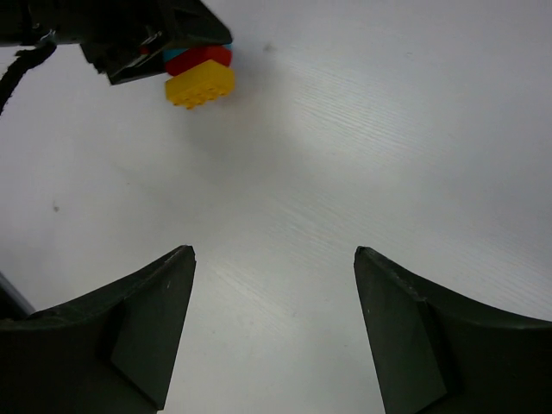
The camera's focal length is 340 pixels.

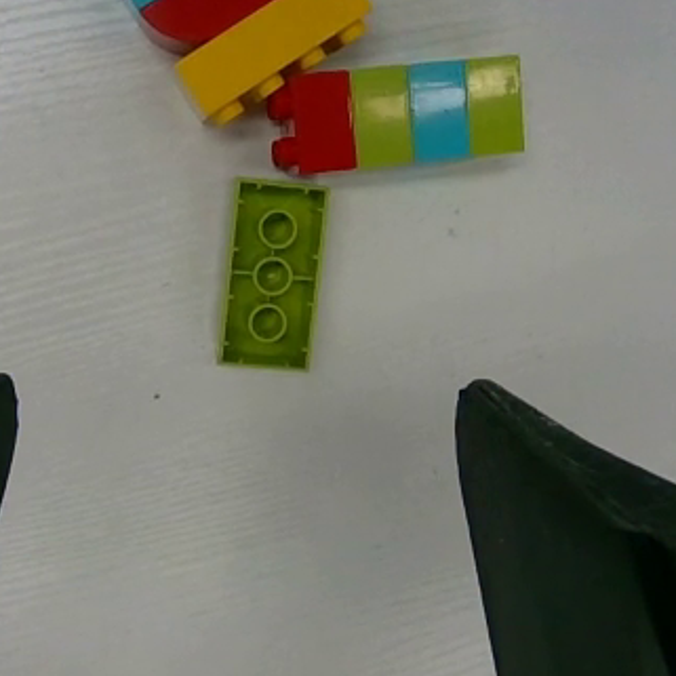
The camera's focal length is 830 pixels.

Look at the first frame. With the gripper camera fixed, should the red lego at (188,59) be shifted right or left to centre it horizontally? right
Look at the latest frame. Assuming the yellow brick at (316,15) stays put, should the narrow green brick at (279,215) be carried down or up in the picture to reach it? up
